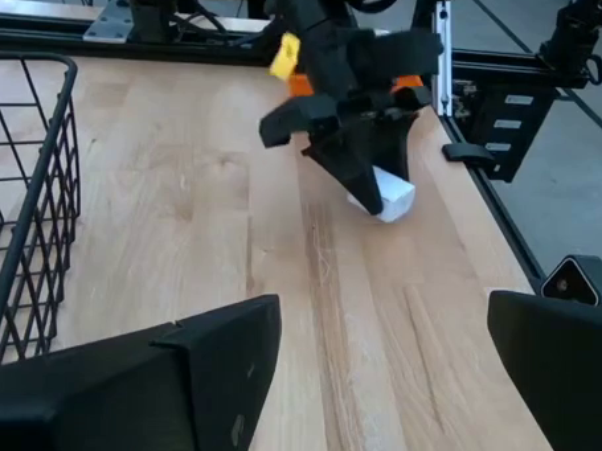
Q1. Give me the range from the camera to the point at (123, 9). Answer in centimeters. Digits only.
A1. 63.1

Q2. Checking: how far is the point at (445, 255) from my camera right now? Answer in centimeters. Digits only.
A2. 35.9

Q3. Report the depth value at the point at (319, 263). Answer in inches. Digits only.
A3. 13.5

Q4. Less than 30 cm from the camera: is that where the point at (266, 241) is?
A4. no

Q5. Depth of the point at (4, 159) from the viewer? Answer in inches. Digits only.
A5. 16.3

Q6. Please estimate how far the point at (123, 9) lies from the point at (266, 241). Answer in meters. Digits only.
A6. 0.472

